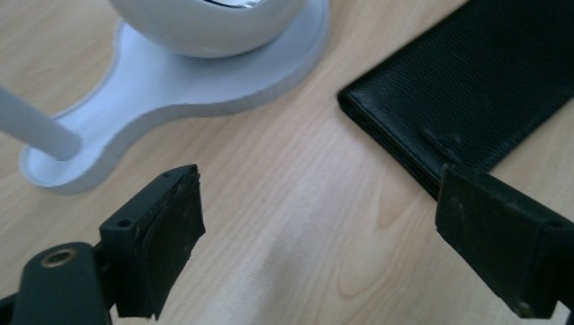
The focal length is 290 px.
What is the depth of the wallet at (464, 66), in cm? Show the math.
Physical span ≈ 9.2 cm
Opposite edges: (436, 25), (518, 142)
Span in the image = √((518 − 436)² + (142 − 25)²) = 143 px
Depth = focal length × physical span / span in the image = 290 × 9.2 / 143 = 18.7 cm
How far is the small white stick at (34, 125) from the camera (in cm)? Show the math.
Physical span ≈ 1.9 cm
Opposite edges: (24, 142), (42, 114)
Span in the image = √((42 − 24)² + (142 − 114)²) = 33 px
Depth = focal length × physical span / span in the image = 290 × 1.9 / 33 = 16.7 cm
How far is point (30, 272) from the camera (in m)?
0.06
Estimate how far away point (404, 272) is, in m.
0.15
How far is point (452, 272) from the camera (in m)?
0.15
